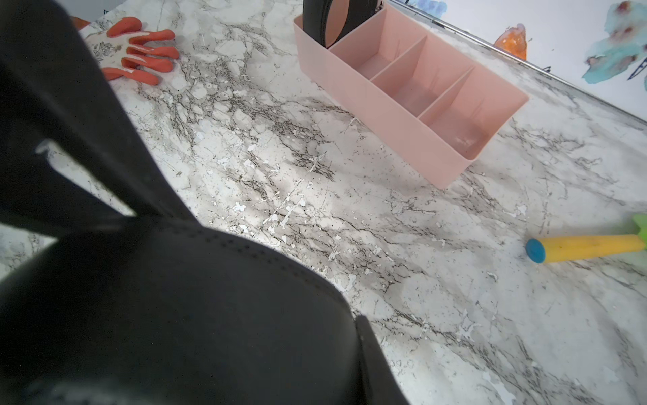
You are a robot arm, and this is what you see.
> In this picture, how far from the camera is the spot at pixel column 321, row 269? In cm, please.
26
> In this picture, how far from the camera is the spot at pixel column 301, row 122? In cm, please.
34
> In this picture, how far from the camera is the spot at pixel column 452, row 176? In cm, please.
26
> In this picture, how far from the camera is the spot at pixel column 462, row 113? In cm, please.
33
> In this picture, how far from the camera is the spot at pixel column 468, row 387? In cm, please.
22
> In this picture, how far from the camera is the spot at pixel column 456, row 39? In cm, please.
39
